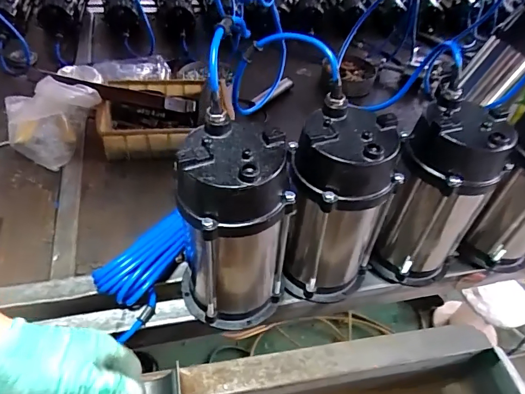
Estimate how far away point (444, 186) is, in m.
0.52
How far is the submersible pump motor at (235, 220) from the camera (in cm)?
51.2
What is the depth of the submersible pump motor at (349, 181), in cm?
55.6
